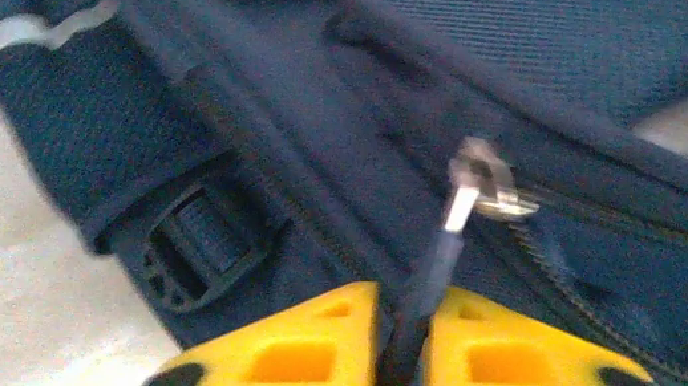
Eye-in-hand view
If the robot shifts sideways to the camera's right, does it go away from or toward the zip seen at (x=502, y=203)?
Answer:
Toward.
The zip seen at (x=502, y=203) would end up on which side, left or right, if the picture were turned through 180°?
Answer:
Left.
